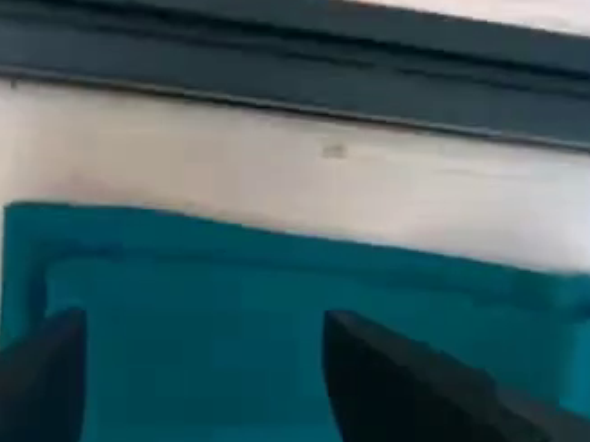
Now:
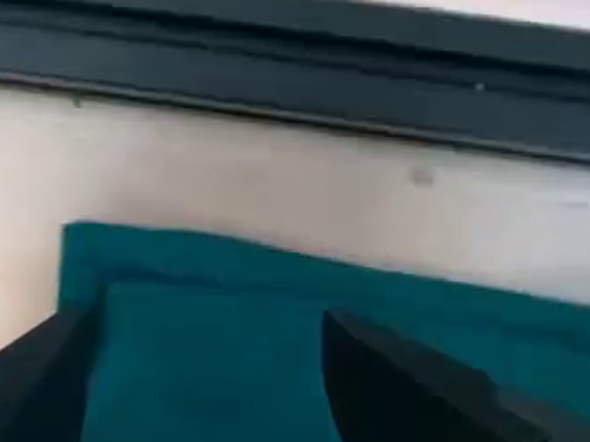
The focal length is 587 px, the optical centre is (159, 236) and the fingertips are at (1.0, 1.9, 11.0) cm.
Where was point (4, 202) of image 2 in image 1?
out of view
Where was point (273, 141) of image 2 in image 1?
[199, 120]
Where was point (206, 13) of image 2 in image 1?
[134, 0]
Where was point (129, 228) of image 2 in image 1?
[69, 206]
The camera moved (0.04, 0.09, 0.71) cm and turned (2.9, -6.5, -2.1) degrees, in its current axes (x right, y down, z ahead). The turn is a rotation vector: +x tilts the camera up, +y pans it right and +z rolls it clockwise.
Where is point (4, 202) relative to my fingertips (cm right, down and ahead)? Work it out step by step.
In image 1: out of view, so can't triangulate
Depth: about 12.2 cm
Right of the camera = (x - centre x) * depth / focal length = (4 - 159) * 12.2 / 587 = -3.2 cm
Down from the camera = (y - centre y) * depth / focal length = (202 - 236) * 12.2 / 587 = -0.7 cm
From the fingertips = (right, down, depth) - fingertips = (-3.2, -0.7, 12.2) - (1.0, 1.9, 11.0) = (-4.2, -2.6, 1.2) cm
Between the fingers? no
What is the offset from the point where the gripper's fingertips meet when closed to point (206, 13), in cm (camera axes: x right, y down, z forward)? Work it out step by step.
In image 1: (134, 0)
Lens distortion: small
With the camera's turn undone = (134, 0) rotated by (-2.9, 6.5, 2.1) degrees = (209, 34)
Shift in y = 34 - 13 = 21 px
Pixels from centre = 34 - 236 = -202 px
Depth = (focal length * move down - pixels from centre * move ahead) / shift = (587 * 0.09 - (-202) * 0.71) / 21 = (52.83 - (-143.42)) / 21 = 196.25 / 21 = 9.3 cm
Right of the camera = (x - centre x) * depth / focal length = (206 - 159) * 9.3 / 587 = 0.7 cm
Down from the camera = (y - centre y) * depth / focal length = (13 - 236) * 9.3 / 587 = -3.5 cm
From the fingertips = (right, down, depth) - fingertips = (0.7, -3.5, 9.3) - (1.0, 1.9, 11.0) = (-0.3, -5.4, -1.7) cm
Between the fingers? no
